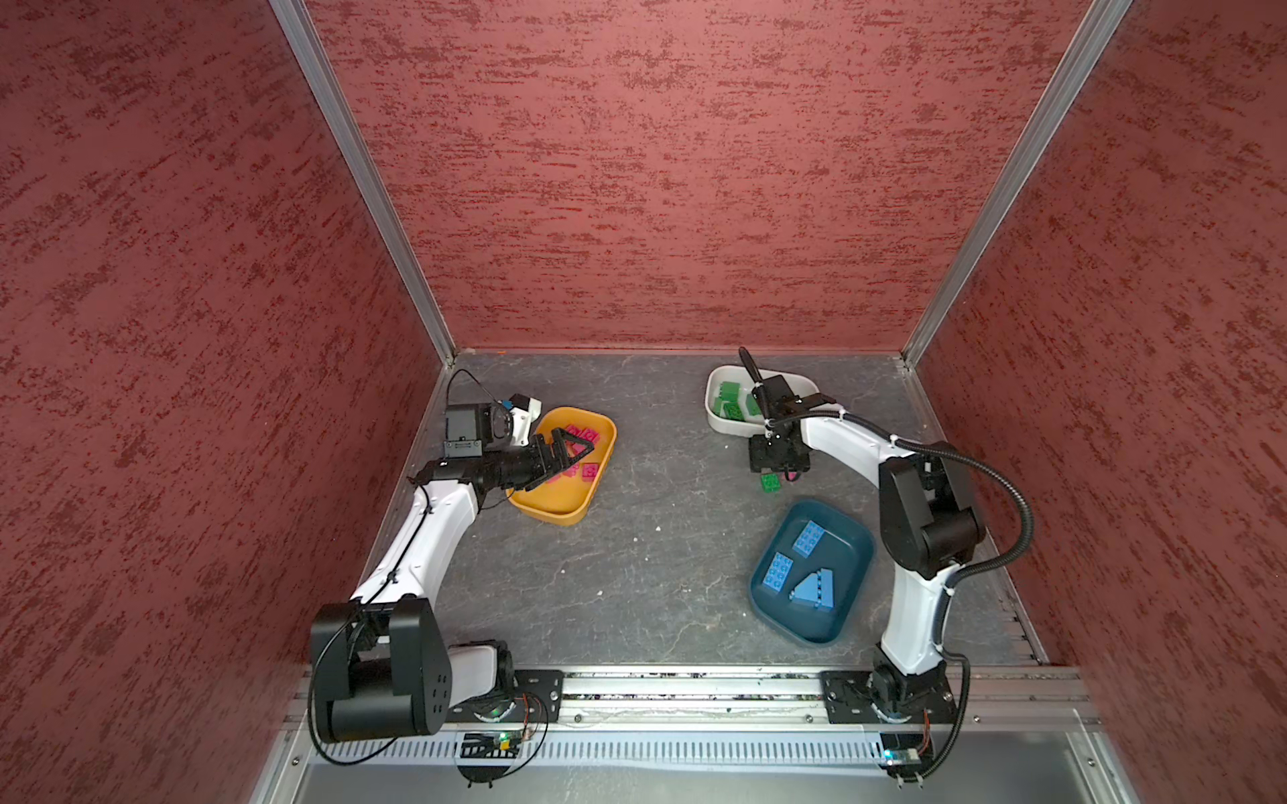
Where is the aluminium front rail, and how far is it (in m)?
(1031, 697), 0.768 m
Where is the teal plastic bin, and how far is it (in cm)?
(846, 546), 91.5 cm
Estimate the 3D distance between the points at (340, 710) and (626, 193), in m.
0.878
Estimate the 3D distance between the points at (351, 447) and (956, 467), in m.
0.957
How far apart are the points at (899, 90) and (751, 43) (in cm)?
26.9
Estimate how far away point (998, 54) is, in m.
0.783
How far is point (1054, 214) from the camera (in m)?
0.845
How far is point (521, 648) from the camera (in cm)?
79.8
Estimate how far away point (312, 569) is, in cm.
78.8
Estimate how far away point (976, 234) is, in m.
0.999
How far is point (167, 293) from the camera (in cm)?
55.4
